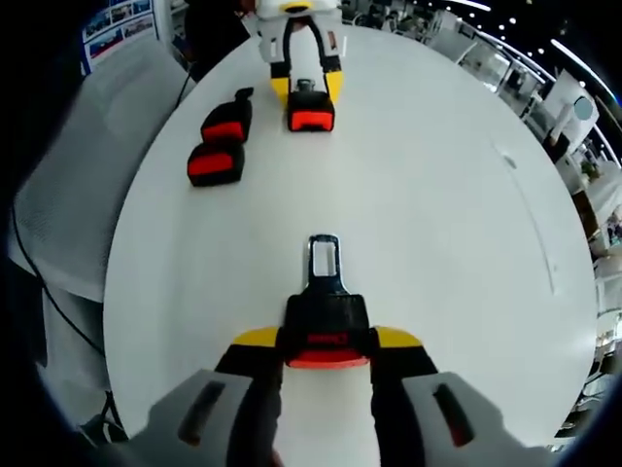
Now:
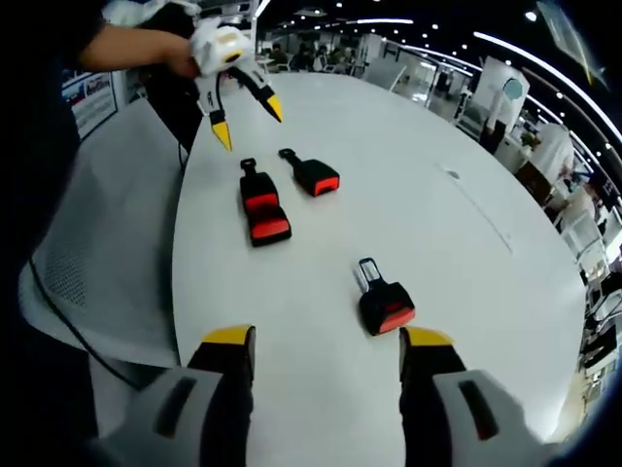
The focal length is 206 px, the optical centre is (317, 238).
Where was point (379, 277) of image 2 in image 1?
[334, 275]
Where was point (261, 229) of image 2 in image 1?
[200, 164]
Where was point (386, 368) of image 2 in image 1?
[292, 408]
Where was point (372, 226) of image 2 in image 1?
[368, 187]
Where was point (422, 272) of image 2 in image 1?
[421, 284]
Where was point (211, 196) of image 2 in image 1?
[189, 125]
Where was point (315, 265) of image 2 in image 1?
[252, 224]
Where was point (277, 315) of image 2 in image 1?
[182, 279]
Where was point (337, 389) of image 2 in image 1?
hidden
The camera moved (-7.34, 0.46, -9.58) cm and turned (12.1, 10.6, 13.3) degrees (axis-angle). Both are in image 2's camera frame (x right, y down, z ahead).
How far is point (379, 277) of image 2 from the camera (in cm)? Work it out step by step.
Match in image 1: (334, 275)
Lens distortion: small
Corrected for the turn = (334, 275) rotated by (-12.1, -10.6, -13.3) degrees = (310, 321)
Disparity in x = 310 - 379 = -69 px
Pixels from centre = 310 - 317 = -7 px
Depth = (focal length * move right - pixels from centre * move ahead) / disparity = (206 * (-7.34) - (-7) * (-9.58)) / (-69) = (-1512.04 - 67.06) / (-69) = -1579.1 / (-69) = 22.9 cm
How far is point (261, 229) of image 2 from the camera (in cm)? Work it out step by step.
Match in image 1: (200, 164)
Lens distortion: too large to triangulate
Estimated depth ~ 23.0 cm
